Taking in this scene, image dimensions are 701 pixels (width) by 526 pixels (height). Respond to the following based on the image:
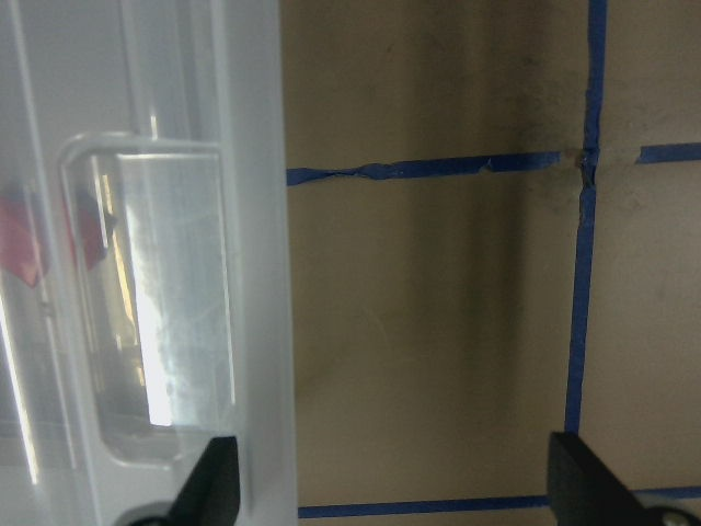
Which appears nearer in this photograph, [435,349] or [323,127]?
[323,127]

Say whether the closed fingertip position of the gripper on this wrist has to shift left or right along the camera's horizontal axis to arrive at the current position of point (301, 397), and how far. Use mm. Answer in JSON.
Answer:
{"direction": "left", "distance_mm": 48}

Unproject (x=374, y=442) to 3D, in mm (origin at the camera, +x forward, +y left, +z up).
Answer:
(350, -12, -126)

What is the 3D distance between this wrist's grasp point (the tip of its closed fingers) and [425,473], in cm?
22.1

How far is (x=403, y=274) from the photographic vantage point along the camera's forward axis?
12.49 inches

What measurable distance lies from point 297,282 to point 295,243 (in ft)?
0.081

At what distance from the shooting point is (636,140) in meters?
0.295

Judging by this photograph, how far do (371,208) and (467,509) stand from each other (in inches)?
9.06

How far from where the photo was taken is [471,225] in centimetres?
30.9

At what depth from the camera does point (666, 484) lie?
0.359 m

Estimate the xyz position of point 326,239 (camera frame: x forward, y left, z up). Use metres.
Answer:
(0.311, 0.019, 0.012)

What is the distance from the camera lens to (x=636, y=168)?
299 millimetres

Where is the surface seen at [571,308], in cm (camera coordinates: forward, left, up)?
(32.3, -13.7, -3.1)

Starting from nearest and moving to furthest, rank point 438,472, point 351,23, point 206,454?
point 206,454 → point 351,23 → point 438,472

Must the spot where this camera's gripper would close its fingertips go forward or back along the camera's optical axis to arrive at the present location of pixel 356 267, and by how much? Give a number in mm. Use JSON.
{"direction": "forward", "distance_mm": 157}

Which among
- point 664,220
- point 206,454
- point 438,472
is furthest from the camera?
point 438,472

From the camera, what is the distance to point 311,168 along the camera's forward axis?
0.300 metres

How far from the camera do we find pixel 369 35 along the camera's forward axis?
0.280 metres

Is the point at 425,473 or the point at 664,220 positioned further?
the point at 425,473

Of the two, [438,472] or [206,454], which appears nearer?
[206,454]

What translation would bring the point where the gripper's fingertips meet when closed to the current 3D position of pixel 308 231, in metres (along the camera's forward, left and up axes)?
(0.151, 0.041, 0.077)

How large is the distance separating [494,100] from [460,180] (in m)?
0.048

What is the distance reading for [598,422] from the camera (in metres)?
0.345

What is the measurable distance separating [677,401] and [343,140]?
0.927 feet

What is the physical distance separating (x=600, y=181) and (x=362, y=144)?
14.4 cm

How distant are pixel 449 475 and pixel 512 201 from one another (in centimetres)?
19.7

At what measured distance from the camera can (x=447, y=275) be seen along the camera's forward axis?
1.041 feet
